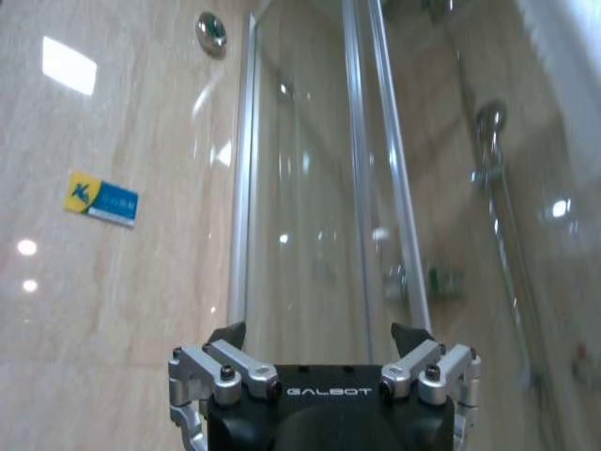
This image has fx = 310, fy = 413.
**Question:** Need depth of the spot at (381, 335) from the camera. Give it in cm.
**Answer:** ~45.5 cm

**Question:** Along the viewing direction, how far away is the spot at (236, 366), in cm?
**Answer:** ~13.2 cm

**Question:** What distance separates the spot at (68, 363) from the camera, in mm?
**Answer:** ~526 mm

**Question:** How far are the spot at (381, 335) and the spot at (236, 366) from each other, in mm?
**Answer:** ~362 mm

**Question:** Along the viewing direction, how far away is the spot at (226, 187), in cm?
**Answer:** ~83.3 cm

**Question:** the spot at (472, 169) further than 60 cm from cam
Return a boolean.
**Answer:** true

